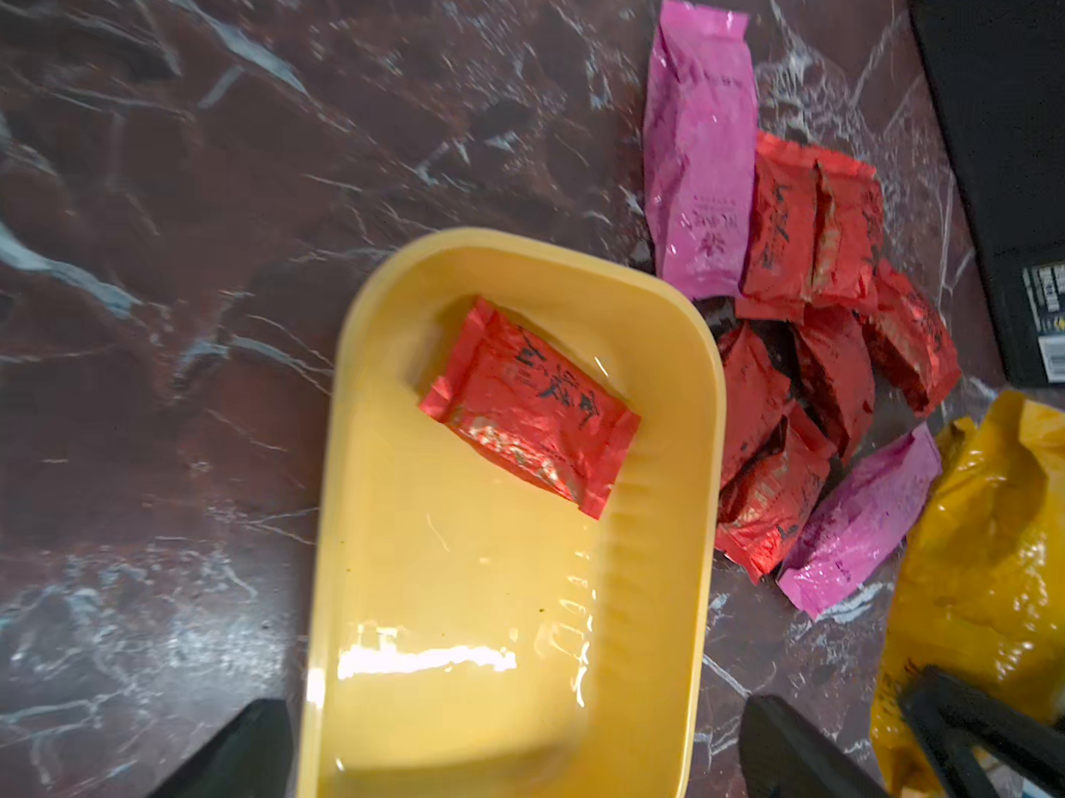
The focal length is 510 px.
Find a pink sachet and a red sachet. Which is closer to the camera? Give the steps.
Pink sachet: pixel (699, 129), depth ≈ 25.5 cm
Red sachet: pixel (512, 397), depth ≈ 21.6 cm
Compare the depths: 21.6 < 25.5
Closer: red sachet
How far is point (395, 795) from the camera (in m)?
0.230
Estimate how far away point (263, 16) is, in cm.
19.7
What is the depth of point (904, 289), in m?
0.361
